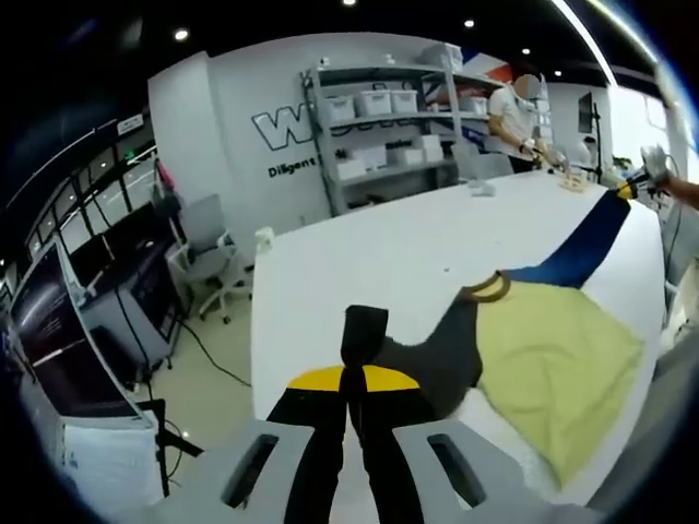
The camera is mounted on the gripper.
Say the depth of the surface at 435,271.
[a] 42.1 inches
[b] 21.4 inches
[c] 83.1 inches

b

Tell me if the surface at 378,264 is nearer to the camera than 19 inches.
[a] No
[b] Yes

a

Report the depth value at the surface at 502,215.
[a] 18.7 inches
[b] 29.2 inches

b

